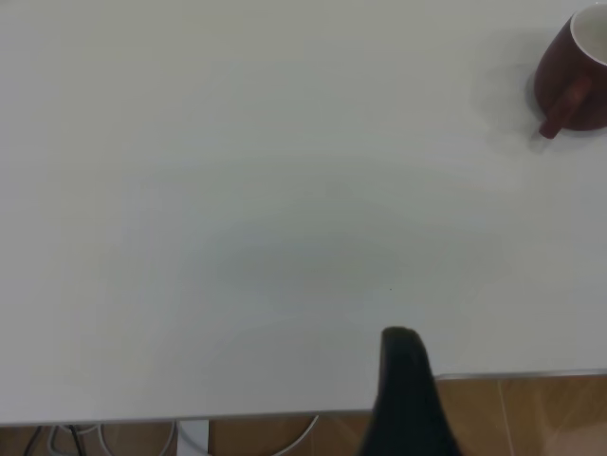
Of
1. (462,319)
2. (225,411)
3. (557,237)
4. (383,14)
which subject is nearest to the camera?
(225,411)

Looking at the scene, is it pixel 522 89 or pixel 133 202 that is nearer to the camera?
pixel 133 202

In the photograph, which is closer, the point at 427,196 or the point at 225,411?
the point at 225,411

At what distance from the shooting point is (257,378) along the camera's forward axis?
1.493 feet

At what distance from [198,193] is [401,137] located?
19.7 cm

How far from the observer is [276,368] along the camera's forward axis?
0.459m

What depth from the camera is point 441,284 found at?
489mm

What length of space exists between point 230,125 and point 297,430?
2.493ft

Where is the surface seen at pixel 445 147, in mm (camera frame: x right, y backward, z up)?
(127, -545, 82)

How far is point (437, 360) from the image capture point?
0.462 m

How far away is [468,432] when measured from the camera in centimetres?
114.3

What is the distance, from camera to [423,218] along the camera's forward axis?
51.5 cm

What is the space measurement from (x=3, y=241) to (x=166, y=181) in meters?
0.145

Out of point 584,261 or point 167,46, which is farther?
point 167,46

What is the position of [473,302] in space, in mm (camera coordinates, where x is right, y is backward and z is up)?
(135, -483, -56)

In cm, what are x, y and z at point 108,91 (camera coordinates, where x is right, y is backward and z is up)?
(-19.5, -56.8, 13.9)

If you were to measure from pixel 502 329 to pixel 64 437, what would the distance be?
97.1cm

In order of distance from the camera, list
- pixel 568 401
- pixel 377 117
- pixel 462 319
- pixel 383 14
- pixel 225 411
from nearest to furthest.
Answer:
pixel 225 411 < pixel 462 319 < pixel 377 117 < pixel 383 14 < pixel 568 401

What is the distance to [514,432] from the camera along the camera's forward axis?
114.4cm

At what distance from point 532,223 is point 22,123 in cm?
47.7

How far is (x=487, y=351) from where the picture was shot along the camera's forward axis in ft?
1.529

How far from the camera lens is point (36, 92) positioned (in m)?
0.567

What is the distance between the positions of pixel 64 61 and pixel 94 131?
9.3 cm
